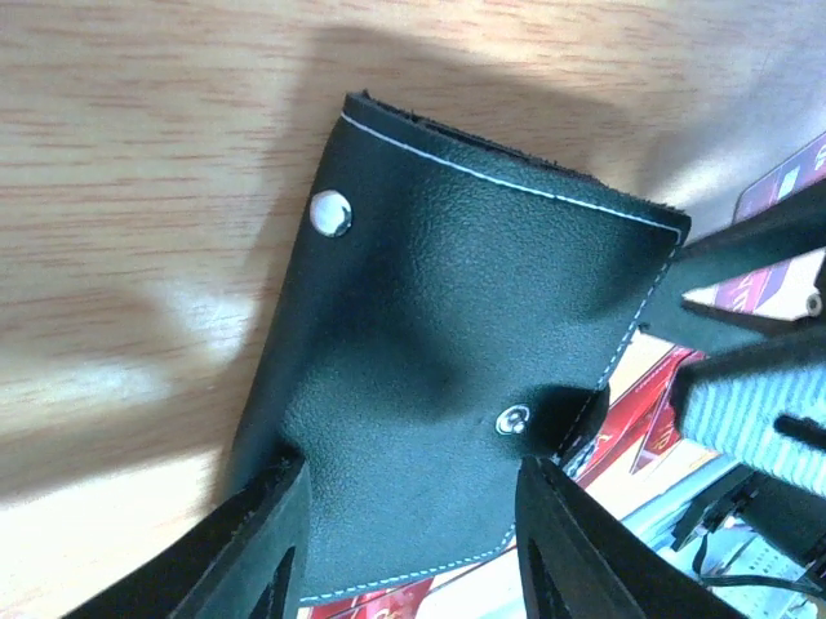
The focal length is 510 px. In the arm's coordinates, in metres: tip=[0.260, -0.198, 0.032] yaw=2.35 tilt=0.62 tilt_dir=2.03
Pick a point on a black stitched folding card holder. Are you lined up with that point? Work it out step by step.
Black stitched folding card holder: pixel (471, 280)
Going straight down, the gripper lands at: (393, 459)
Offset right in the picture ≈ 0.015 m
Offset up in the picture ≈ 0.038 m
Picture right, in the arm's axes = (cos(yaw), sin(yaw)) = (cos(2.35), sin(2.35)) = (-0.703, 0.711)
Picture up, in the arm's axes = (-sin(yaw), cos(yaw)) = (-0.711, -0.703)
Move = offset right * picture right + offset up * picture up = 0.015 * (-0.703, 0.711) + 0.038 * (-0.711, -0.703) = (-0.038, -0.016) m
Target = tip + move = (0.260, -0.198) + (-0.038, -0.016) = (0.222, -0.214) m
Length of the move = sqrt((-0.038)^2 + (-0.016)^2) = 0.041 m
Lined up (within 0.02 m)? 0.041 >= 0.02, so no
